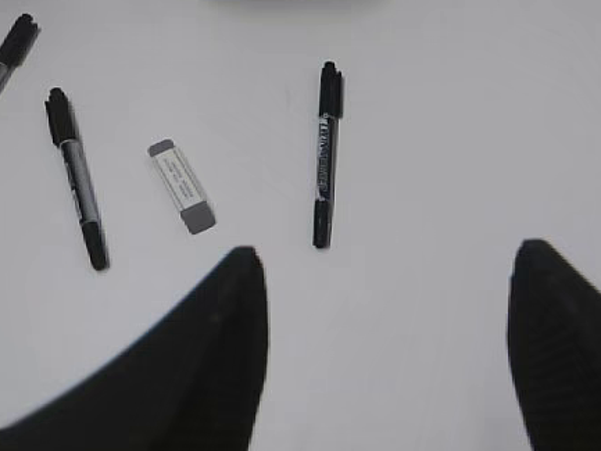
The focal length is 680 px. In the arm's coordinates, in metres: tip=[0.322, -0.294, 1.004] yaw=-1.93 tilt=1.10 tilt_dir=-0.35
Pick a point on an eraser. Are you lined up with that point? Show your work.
Eraser: pixel (182, 188)
Where the gripper would land, going straight down: below the image
Error right in the image ~ -0.117 m
Error up in the image ~ 0.173 m
Image right, in the arm's axes = (cos(yaw), sin(yaw)) = (cos(-1.93), sin(-1.93)) = (-0.352, -0.936)
Image up, in the arm's axes = (-sin(yaw), cos(yaw)) = (0.936, -0.352)
Move = error right * image right + error up * image up = -0.117 * (-0.352, -0.936) + 0.173 * (0.936, -0.352) = (0.203, 0.049) m
New position = tip + move = (0.322, -0.294) + (0.203, 0.049) = (0.525, -0.245) m
Distance to move = sqrt(0.203**2 + 0.049**2) = 0.209 m
Lined up (within 0.02 m)? 0.209 >= 0.02, so no
